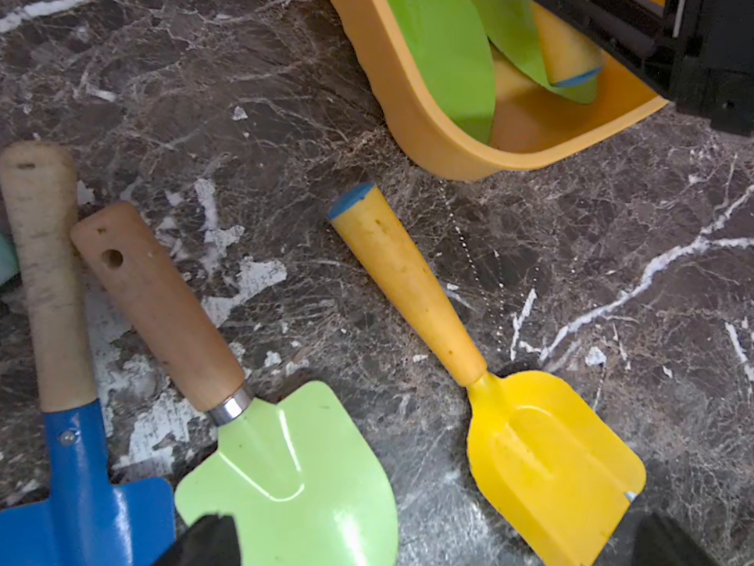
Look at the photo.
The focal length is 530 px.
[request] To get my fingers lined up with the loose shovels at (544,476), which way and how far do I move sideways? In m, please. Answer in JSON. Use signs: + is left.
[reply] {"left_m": -0.055}
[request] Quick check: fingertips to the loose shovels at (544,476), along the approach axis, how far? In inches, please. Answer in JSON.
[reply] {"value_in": 4.7}
